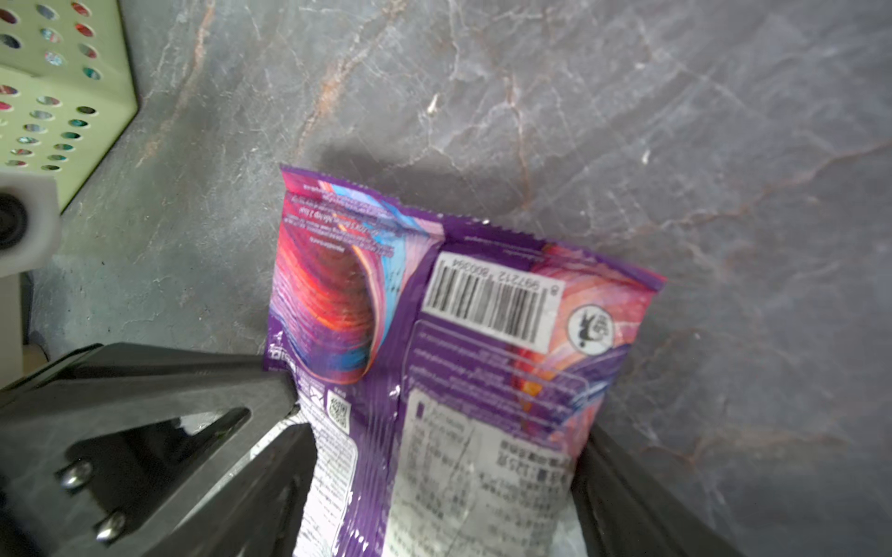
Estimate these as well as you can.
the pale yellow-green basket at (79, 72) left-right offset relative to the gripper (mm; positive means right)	-224
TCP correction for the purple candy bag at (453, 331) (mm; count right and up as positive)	[3, 34]
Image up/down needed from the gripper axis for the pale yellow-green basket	up
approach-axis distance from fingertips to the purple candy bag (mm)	9
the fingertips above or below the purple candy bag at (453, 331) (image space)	below
